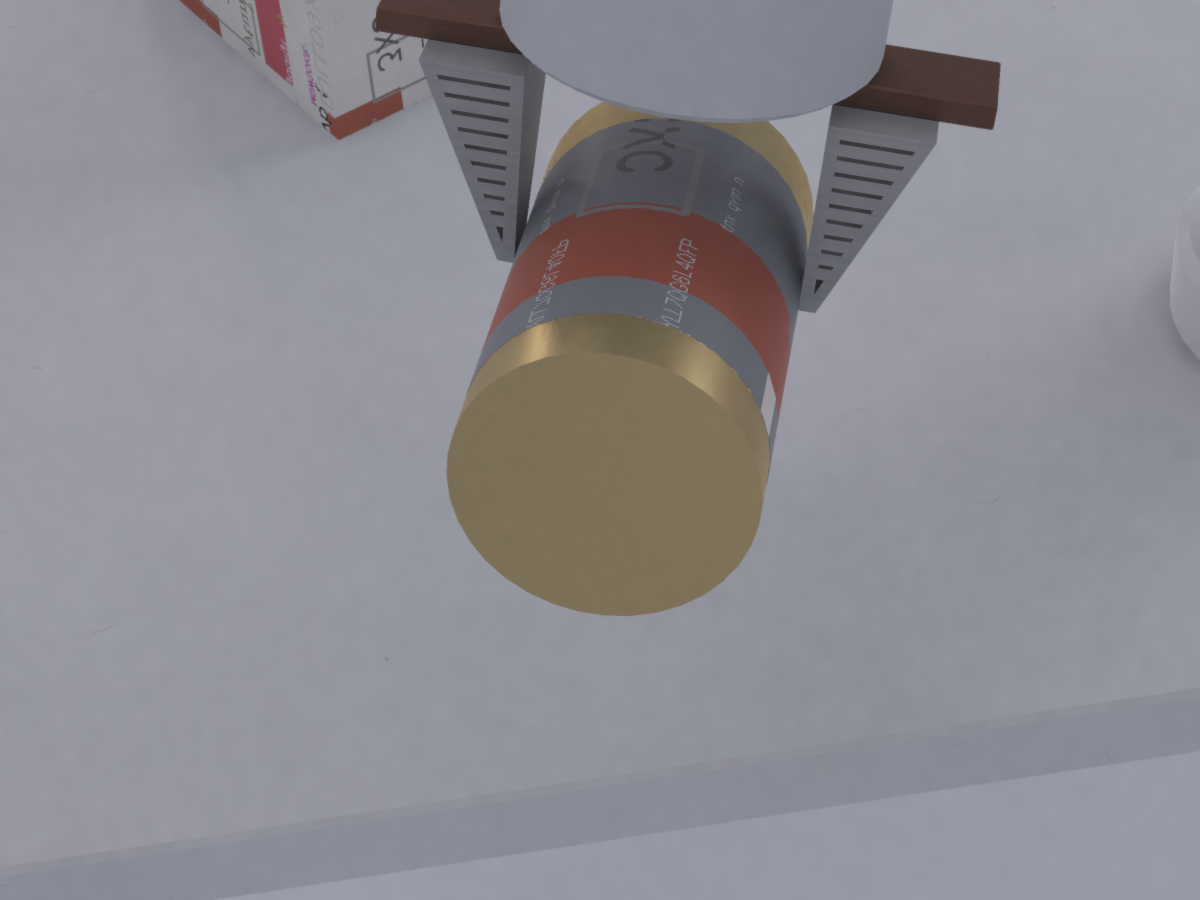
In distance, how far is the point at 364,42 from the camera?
1021 millimetres

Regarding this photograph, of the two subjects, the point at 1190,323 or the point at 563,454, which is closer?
the point at 563,454

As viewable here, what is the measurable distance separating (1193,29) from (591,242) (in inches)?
21.48

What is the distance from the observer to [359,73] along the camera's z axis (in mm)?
1028

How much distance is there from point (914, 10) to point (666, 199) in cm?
51.3

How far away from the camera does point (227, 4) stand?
1.070 meters

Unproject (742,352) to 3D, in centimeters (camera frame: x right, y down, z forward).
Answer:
(2.9, -2.0, 56.2)

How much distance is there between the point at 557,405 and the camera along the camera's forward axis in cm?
54.8

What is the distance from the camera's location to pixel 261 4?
104.1 centimetres

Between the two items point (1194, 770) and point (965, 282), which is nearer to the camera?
point (965, 282)

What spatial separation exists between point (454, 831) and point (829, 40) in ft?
1.117

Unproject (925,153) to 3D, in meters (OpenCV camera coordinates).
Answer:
(0.068, -0.062, 0.577)

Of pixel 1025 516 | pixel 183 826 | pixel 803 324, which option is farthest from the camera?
pixel 803 324

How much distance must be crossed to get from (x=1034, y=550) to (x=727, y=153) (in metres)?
0.293

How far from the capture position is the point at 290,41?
103.4 centimetres

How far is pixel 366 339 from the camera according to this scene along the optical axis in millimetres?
960

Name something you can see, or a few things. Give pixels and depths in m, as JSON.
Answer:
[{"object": "bottle", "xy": [636, 364], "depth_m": 0.540}]

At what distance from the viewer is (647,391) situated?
543 millimetres
